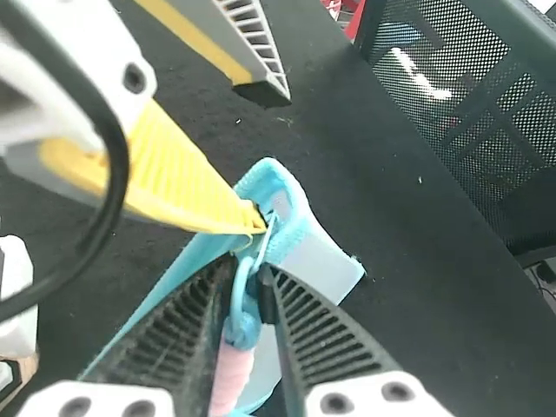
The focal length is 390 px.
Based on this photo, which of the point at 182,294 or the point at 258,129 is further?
the point at 258,129

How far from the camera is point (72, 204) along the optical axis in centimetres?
31.4

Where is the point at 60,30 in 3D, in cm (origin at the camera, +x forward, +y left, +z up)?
(6.9, 3.7, 3.1)

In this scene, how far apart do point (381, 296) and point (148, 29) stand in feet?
1.188

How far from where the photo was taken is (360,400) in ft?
0.243

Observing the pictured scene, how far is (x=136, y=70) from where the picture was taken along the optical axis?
88 millimetres

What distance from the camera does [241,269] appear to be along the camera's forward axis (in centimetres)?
13.3

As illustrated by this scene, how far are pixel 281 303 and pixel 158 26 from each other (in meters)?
0.408

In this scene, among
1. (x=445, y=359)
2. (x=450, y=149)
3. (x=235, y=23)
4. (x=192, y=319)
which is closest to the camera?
(x=192, y=319)

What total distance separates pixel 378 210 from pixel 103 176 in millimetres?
345

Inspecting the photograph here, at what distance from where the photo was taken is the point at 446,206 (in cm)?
43.4

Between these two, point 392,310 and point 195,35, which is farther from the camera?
point 392,310

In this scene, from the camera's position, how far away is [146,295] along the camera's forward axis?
29.8 cm

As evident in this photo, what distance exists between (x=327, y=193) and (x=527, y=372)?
25.1cm

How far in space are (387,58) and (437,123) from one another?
116 mm

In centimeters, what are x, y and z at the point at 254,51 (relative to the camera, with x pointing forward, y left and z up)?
(18.4, 0.9, 7.2)

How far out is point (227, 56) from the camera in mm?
186

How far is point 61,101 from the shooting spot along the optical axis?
2.82 inches

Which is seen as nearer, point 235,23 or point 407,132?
point 235,23

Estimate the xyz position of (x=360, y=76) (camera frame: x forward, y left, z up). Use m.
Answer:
(0.491, -0.108, 0.162)

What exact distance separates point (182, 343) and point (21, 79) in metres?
0.065

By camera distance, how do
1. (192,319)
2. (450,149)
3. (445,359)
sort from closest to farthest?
1. (192,319)
2. (445,359)
3. (450,149)

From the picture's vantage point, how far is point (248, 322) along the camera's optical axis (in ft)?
0.418
